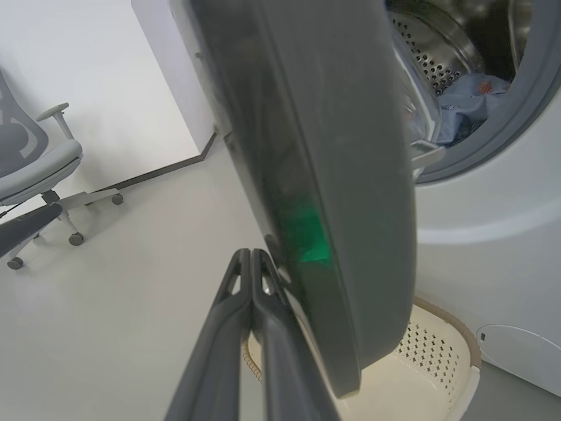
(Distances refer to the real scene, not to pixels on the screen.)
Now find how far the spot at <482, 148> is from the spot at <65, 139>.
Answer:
1885 mm.
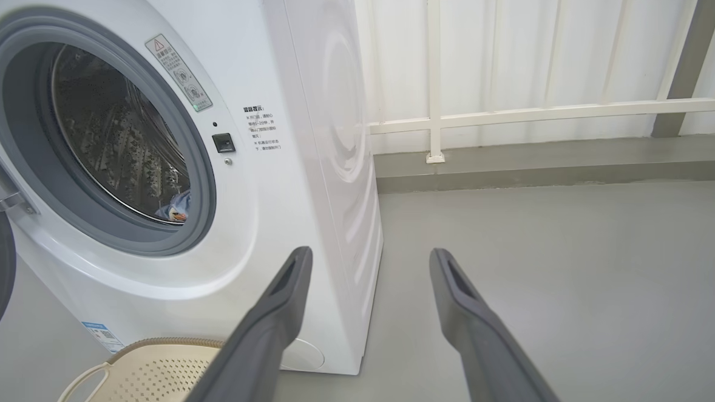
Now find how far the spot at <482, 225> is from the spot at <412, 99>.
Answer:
497 mm.
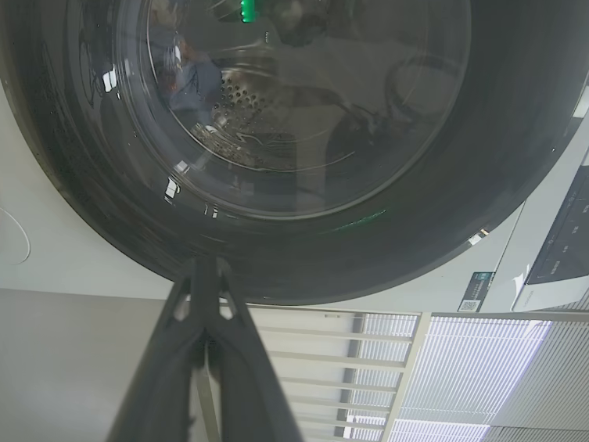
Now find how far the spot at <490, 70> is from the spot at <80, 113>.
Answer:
328 mm.
